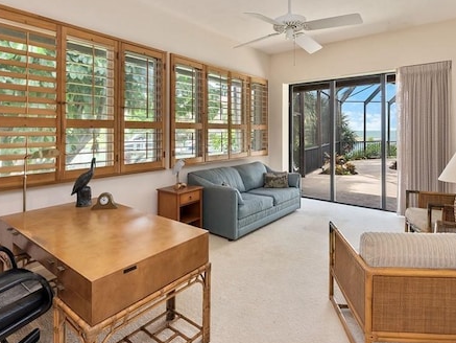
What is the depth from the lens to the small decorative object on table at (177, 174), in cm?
378.0
